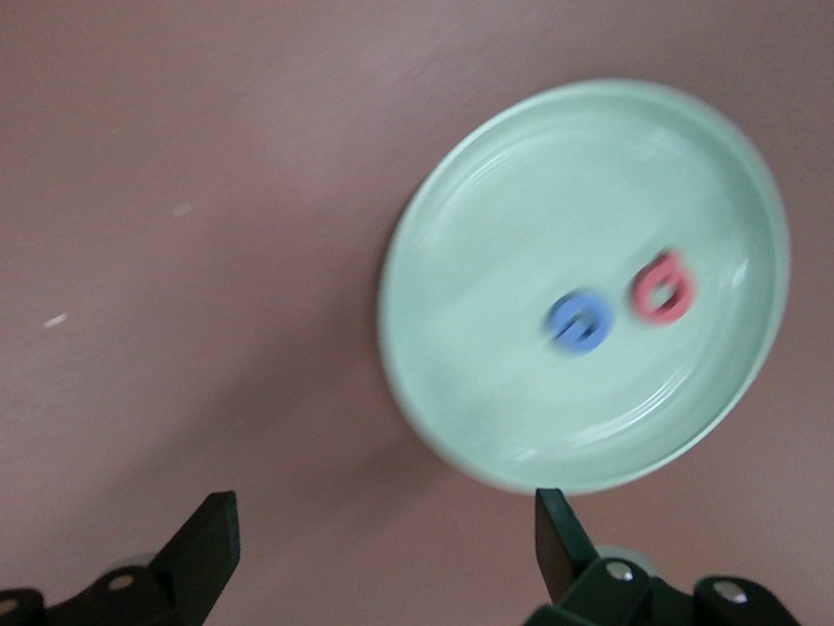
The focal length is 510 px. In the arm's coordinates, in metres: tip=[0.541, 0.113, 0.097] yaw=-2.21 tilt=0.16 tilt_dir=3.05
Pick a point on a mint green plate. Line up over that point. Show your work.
Mint green plate: pixel (521, 222)
Where the gripper would land: (380, 380)
Offset right in the picture ≈ 0.071 m
Offset up in the picture ≈ 0.080 m
Picture right, in the arm's axes = (cos(yaw), sin(yaw)) = (cos(-2.21), sin(-2.21)) = (-0.597, -0.803)
Picture up, in the arm's axes = (-sin(yaw), cos(yaw)) = (0.803, -0.597)
Move = offset right × picture right + offset up × picture up = 0.071 × (-0.597, -0.803) + 0.080 × (0.803, -0.597) = (0.022, -0.105) m
Target = tip + move = (0.541, 0.113) + (0.022, -0.105) = (0.563, 0.008) m
Distance to move = √(0.022² + (-0.105)²) = 0.107 m
Lined up already (within 0.02 m)? 0.107 ≥ 0.02, so no
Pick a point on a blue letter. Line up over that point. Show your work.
Blue letter: pixel (579, 320)
Where the gripper would land: (380, 380)
Offset right in the picture ≈ 0.102 m
Offset up in the picture ≈ 0.031 m
Picture right, in the arm's axes = (cos(yaw), sin(yaw)) = (cos(-2.21), sin(-2.21)) = (-0.597, -0.803)
Picture up, in the arm's axes = (-sin(yaw), cos(yaw)) = (0.803, -0.597)
Move = offset right × picture right + offset up × picture up = 0.102 × (-0.597, -0.803) + 0.031 × (0.803, -0.597) = (-0.036, -0.100) m
Target = tip + move = (0.541, 0.113) + (-0.036, -0.100) = (0.505, 0.013) m
Distance to move = √((-0.036)² + (-0.100)²) = 0.106 m
Lined up already (within 0.02 m)? 0.106 ≥ 0.02, so no
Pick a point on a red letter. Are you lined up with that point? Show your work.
Red letter: pixel (663, 290)
Where the gripper would land: (380, 380)
Offset right in the picture ≈ 0.148 m
Offset up in the picture ≈ 0.044 m
Picture right, in the arm's axes = (cos(yaw), sin(yaw)) = (cos(-2.21), sin(-2.21)) = (-0.597, -0.803)
Picture up, in the arm's axes = (-sin(yaw), cos(yaw)) = (0.803, -0.597)
Move = offset right × picture right + offset up × picture up = 0.148 × (-0.597, -0.803) + 0.044 × (0.803, -0.597) = (-0.053, -0.145) m
Target = tip + move = (0.541, 0.113) + (-0.053, -0.145) = (0.488, -0.032) m
Distance to move = √((-0.053)² + (-0.145)²) = 0.154 m
Lined up (within 0.02 m)? 0.154 ≥ 0.02, so no
